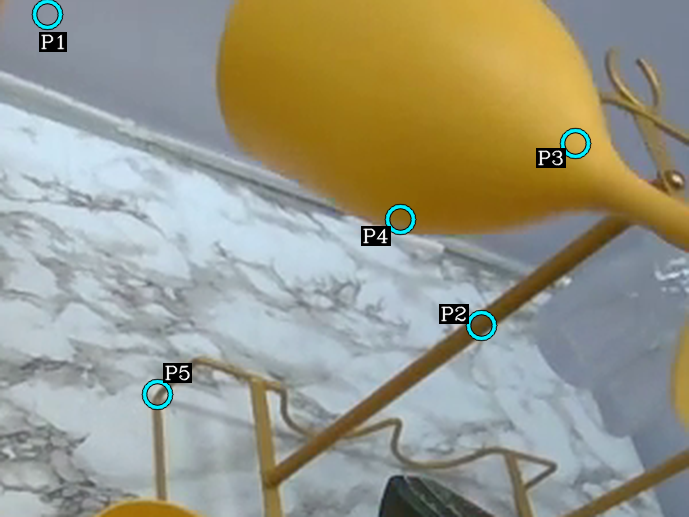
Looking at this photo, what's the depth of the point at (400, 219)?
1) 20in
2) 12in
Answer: 2)
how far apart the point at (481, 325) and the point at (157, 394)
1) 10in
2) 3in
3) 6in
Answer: 1)
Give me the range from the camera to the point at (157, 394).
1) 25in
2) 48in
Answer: 1)
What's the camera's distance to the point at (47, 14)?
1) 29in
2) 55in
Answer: 1)
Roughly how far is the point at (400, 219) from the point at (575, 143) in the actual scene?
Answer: 2in.
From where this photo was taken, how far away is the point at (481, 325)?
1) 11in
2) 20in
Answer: 2)
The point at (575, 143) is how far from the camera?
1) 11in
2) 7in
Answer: 1)
